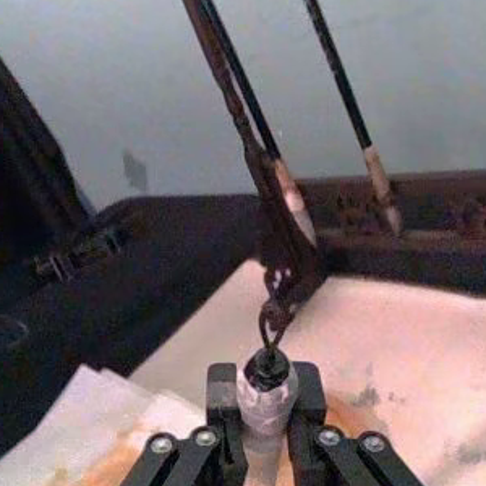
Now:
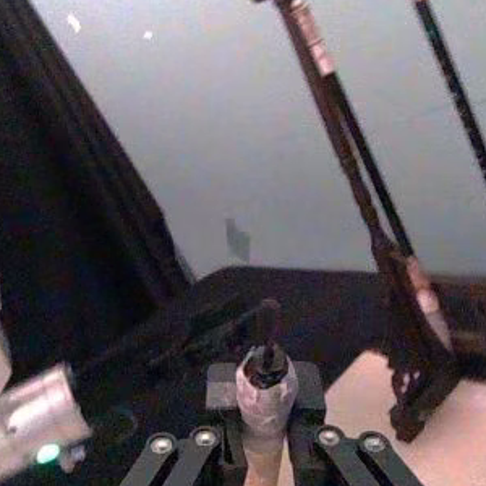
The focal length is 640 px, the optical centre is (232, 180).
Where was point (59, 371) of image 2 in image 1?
out of view
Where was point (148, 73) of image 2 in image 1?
[37, 2]
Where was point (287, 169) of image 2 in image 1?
[177, 95]
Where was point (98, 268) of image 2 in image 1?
out of view
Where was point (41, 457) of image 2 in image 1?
out of view
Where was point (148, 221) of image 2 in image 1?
[44, 155]
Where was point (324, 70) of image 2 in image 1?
out of view
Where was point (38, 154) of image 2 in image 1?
out of view
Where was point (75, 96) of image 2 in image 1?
out of view
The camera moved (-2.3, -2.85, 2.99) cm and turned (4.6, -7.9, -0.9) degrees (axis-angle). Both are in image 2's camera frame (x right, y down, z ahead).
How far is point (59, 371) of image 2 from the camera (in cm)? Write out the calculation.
Match in image 1: out of view, so can't triangulate
Depth ≈ 46.2 cm
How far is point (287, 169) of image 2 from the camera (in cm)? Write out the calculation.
Match in image 1: (177, 95)
Lens distortion: small
Without the rotation = (177, 95) rotated by (-4.6, 7.9, 0.9) degrees = (266, 147)
Shift in y = 147 − 169 = -22 px
Pixels from centre = 147 − 180 = -33 px
Depth = (focal length × move down − pixels from centre × move ahead) / shift = (640 × (-2.85) − (-33) × 2.99) / (-22) = (-1824 − (-98.67)) / (-22) = -1725.33 / (-22) = 78.4 cm
